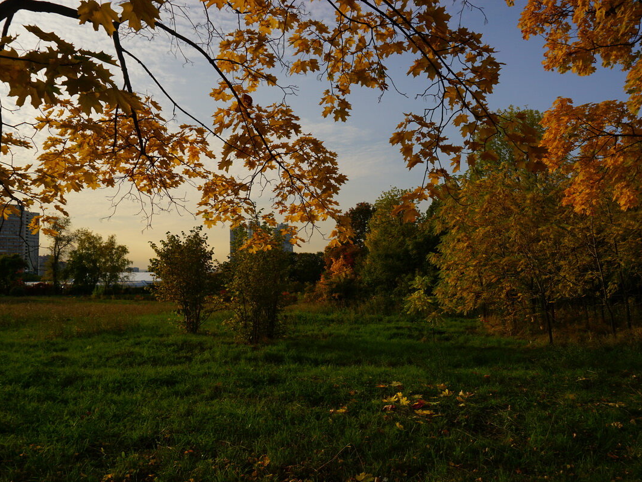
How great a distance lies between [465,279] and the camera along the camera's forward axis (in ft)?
36.4

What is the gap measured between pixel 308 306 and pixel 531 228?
11570 mm

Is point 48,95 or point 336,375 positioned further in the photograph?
point 336,375

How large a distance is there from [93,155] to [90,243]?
39.8 meters

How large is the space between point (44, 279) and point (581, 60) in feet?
156

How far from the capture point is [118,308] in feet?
62.2

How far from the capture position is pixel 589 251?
9570mm

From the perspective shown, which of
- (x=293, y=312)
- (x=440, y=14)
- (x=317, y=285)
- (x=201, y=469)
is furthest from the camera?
(x=317, y=285)

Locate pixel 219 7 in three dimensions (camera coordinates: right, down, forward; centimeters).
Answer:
(-92, -213, 347)

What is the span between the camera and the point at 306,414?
4.86m

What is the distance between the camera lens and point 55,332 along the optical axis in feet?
35.6

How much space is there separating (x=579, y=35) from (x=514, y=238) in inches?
192

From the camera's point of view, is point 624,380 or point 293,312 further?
point 293,312

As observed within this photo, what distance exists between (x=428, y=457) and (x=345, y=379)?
2.62 metres

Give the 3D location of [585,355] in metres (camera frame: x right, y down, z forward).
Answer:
(5.60, 2.42, 7.82)

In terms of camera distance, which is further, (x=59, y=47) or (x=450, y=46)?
(x=450, y=46)

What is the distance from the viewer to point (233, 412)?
492 cm

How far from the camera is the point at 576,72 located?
7169 mm

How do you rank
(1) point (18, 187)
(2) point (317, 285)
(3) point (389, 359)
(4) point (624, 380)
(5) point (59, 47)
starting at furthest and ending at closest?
(2) point (317, 285), (3) point (389, 359), (4) point (624, 380), (1) point (18, 187), (5) point (59, 47)

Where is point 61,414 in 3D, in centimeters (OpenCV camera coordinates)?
(-337, 226, 500)

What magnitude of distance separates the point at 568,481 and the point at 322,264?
29721mm

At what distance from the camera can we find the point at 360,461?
12.2ft

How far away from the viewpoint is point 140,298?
31.2 meters
